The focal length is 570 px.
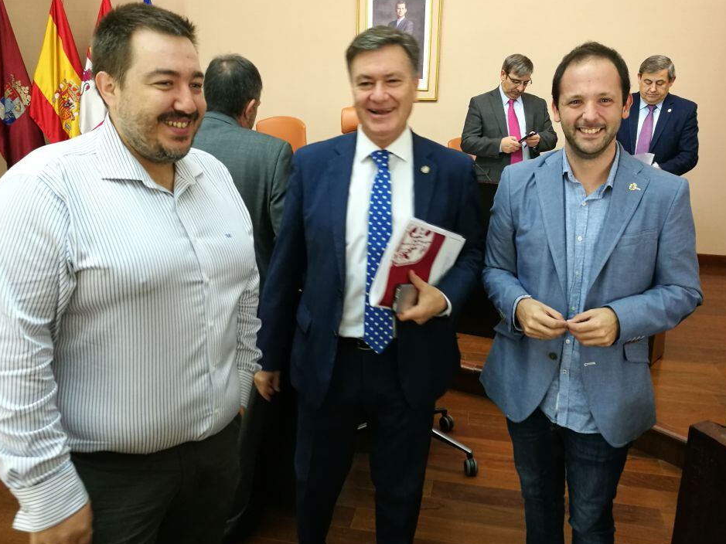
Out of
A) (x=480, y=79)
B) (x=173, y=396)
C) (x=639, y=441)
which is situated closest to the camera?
(x=173, y=396)

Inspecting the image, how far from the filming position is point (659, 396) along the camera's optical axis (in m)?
3.04

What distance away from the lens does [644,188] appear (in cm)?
135

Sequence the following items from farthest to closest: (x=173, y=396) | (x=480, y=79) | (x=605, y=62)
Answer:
(x=480, y=79) > (x=605, y=62) > (x=173, y=396)

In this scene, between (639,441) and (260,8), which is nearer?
(639,441)

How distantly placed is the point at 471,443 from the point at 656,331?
5.27 feet

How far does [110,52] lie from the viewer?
1036mm

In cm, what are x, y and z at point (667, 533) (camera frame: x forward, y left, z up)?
(216, -117, -100)

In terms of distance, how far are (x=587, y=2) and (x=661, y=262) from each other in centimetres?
468

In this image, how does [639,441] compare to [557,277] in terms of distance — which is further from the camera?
[639,441]

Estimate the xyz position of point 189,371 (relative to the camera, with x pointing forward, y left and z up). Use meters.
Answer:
(1.14, 0.35, -0.20)

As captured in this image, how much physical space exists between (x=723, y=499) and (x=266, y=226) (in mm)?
1654

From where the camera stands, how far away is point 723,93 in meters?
5.11

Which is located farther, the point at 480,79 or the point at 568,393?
the point at 480,79

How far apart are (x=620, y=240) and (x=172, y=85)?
1046 mm

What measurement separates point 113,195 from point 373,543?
1.67m

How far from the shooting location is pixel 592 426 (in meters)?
1.43

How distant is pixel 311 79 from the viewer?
5719 millimetres

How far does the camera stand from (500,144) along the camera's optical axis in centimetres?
385

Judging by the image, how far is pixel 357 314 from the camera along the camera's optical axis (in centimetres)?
152

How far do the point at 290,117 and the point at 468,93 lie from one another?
176 centimetres

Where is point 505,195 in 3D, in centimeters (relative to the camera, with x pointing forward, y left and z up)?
(151, -38, 21)

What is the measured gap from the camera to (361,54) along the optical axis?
1410 mm
